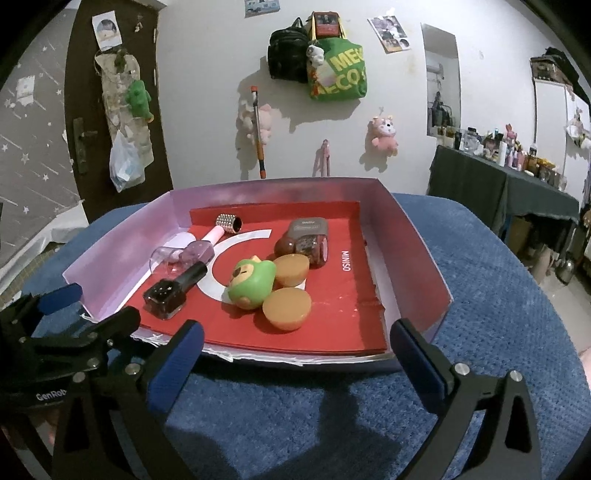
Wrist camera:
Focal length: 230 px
The green bear toy located at [253, 277] — how wide is it in reality, in centimeters? A rough figure will do. Tell me briefly. -> Approximately 3 cm.
Between the lilac tray and the green bear toy located at [253, 277], which is nearer the lens? Tell me briefly. -> The nearer one is the lilac tray.
